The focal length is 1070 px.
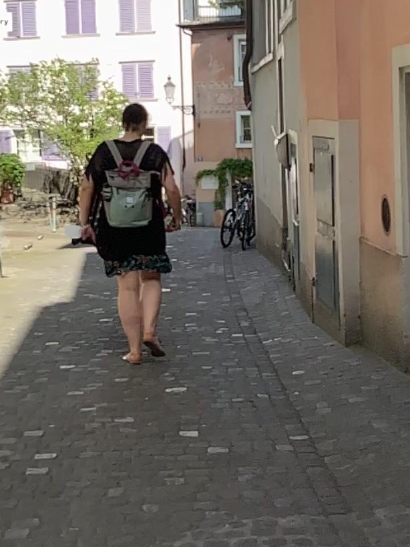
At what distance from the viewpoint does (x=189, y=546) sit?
3.62 m

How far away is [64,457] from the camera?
15.4 feet

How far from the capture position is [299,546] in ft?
11.8

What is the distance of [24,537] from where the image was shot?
374 cm

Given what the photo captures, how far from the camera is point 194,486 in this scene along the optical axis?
4.25 meters
